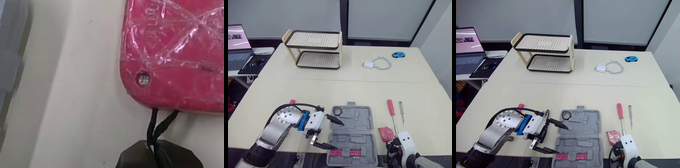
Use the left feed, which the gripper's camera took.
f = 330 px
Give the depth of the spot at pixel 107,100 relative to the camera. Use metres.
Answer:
I'd estimate 0.111 metres.
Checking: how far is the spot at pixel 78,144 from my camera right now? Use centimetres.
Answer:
Approximately 11.1 centimetres.
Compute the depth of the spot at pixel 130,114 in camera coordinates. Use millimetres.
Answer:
Approximately 109 millimetres.
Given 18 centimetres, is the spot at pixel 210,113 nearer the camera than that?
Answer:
yes
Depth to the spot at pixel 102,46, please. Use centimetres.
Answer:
I'd estimate 11.4 centimetres.
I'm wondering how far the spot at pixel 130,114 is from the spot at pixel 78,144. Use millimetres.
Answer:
The distance is about 21 millimetres.
